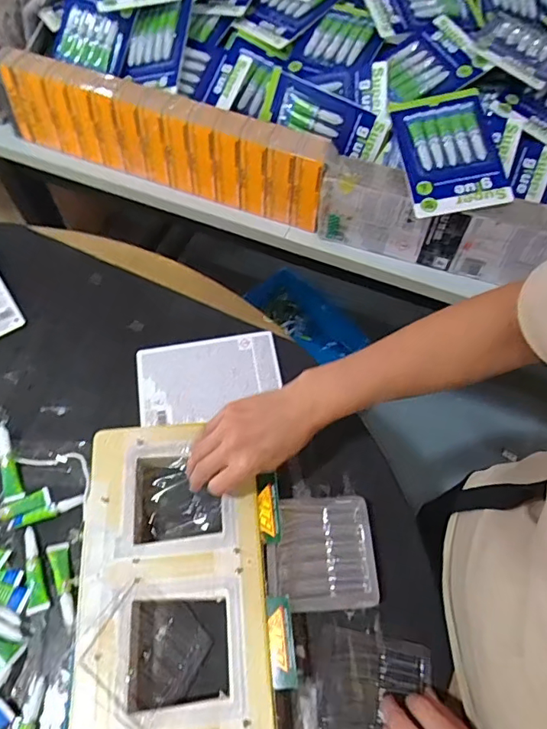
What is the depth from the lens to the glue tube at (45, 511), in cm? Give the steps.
Edge pixels: (7, 528), (84, 499)
True span parallel to the image plane ≈ 8.7 cm
Apparent span = sqrt((84 - 7)^2 + (528 - 499)^2) = 82 px
Focal length ≈ 510 px
Depth = focal length * true span / apparent span = 510 * 8.7 / 82 = 54.1 cm
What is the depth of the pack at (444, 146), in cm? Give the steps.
Edge pixels: (436, 95), (465, 211)
True span parallel to the image plane ≈ 14.8 cm
Apparent span = sqrt((465 - 436)^2 + (211 - 95)^2) = 120 px
Depth = focal length * true span / apparent span = 510 * 14.8 / 120 = 62.9 cm
